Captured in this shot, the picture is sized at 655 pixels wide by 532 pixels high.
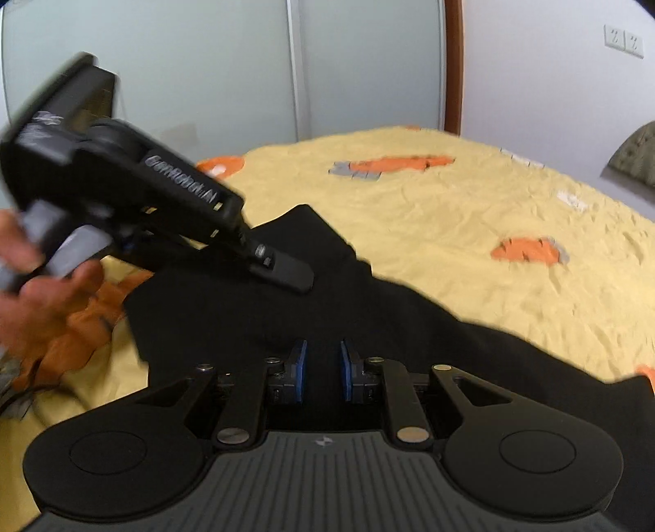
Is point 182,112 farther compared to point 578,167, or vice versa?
point 578,167

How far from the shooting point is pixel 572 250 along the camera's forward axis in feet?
0.80

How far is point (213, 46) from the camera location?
523 mm

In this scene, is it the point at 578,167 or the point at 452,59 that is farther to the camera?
the point at 452,59

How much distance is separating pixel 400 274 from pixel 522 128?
1.19 metres

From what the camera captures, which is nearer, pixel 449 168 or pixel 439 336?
pixel 439 336

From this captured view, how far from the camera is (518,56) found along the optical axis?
78.1cm

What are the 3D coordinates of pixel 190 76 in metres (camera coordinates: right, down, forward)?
(-0.305, -0.449, 0.534)

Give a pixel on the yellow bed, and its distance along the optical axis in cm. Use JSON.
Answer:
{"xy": [450, 213], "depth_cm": 30.1}

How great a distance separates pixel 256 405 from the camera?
0.07m

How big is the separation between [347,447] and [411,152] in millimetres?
502

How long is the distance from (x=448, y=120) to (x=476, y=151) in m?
0.84

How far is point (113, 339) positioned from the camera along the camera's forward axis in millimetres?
177

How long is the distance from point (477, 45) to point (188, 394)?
4.744 feet

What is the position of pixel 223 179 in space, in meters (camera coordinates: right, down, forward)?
(-0.137, -0.128, 0.383)

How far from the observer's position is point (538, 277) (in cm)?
21.3

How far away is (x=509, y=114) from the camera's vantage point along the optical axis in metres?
0.96

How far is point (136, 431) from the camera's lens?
0.05 m
